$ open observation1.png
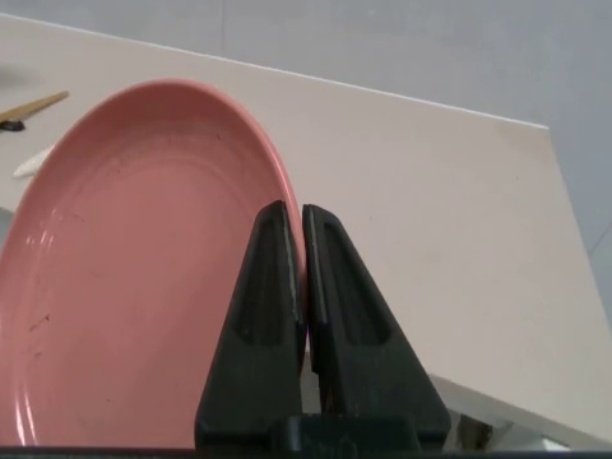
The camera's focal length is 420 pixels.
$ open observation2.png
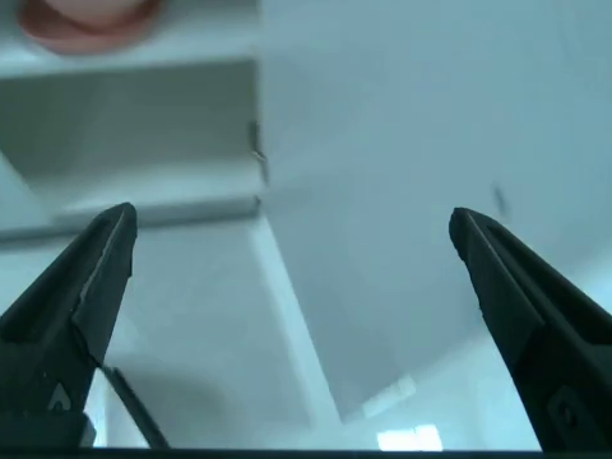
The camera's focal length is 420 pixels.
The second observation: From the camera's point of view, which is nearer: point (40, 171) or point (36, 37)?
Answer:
Point (36, 37)
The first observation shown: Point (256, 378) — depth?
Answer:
Approximately 2.9 inches
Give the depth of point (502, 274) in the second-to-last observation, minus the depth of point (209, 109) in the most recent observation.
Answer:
-11.3 inches
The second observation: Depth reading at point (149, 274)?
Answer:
Approximately 28.7 inches
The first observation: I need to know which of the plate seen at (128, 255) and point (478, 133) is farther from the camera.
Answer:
Point (478, 133)
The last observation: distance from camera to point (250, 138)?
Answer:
Approximately 27.2 inches
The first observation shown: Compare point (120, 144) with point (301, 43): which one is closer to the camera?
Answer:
Point (120, 144)
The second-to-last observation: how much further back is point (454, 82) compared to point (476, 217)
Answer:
Approximately 7.6 inches
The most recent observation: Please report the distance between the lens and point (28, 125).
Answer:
Approximately 27.4 inches
